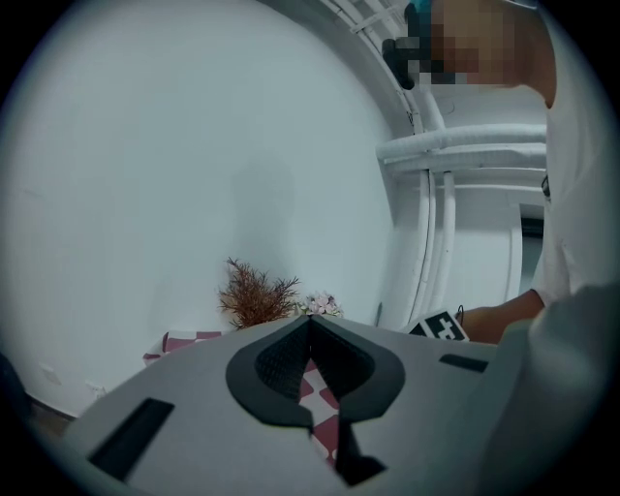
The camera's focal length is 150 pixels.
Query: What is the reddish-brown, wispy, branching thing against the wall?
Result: It looks like a dried or artificial plant.
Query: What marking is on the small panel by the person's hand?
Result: It has a black-and-white blocky pattern, like a printed marker.
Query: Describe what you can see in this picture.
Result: A gripper with dark jaws is in front of a plain white wall, with a reddish-brown plant, some pale flowers and a checkered cloth beyond it, and a person in a white top at the right.
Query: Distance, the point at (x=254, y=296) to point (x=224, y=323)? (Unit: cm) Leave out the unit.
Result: 16.3
